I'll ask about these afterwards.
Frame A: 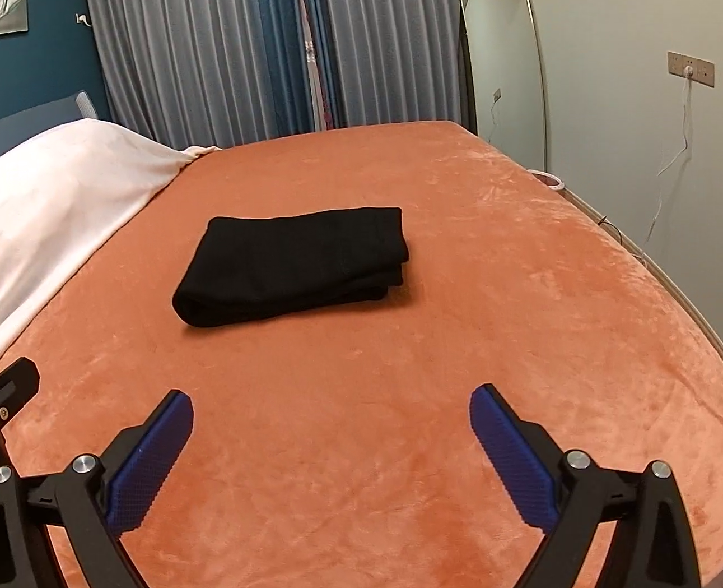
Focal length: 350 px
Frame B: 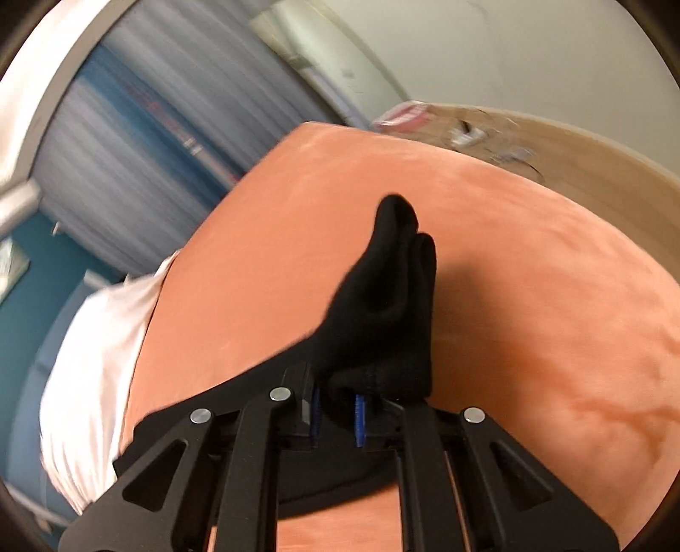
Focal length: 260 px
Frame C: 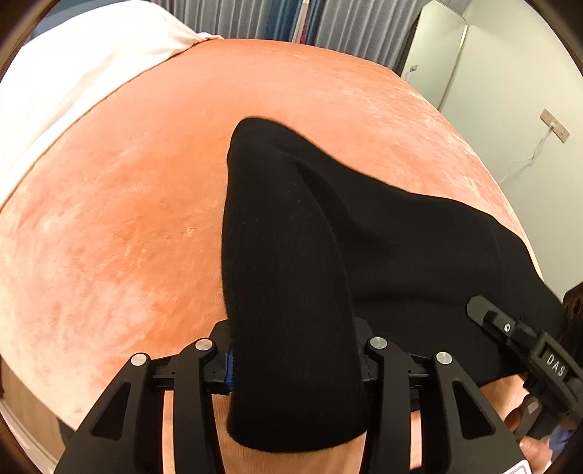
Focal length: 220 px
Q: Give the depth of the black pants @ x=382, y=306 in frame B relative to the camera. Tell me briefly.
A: Approximately 88 mm.
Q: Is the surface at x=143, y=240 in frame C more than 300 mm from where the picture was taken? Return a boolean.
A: False
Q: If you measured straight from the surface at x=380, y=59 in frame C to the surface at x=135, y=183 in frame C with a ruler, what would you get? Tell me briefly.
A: It's about 2041 mm.
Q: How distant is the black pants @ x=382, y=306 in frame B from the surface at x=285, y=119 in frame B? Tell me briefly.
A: Somewhere around 1910 mm.
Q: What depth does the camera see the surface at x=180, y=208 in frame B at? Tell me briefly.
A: Somewhere near 1783 mm.
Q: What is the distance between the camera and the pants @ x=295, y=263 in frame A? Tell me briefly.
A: Somewhere near 465 mm.
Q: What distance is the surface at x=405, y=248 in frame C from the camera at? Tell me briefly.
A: 209 mm or so.
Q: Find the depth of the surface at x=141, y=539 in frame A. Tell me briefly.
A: Around 196 mm.
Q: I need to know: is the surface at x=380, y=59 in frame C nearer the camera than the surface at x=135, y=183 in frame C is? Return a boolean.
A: False
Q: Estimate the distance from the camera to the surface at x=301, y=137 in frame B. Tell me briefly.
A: I'd say 900 mm.
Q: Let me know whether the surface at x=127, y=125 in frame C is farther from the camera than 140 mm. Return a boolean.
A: True
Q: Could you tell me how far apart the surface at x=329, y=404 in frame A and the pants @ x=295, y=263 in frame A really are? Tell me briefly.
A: About 213 mm.
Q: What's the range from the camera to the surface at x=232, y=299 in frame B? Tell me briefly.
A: 387 mm from the camera.
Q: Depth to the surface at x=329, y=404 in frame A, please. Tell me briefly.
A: Somewhere near 324 mm.
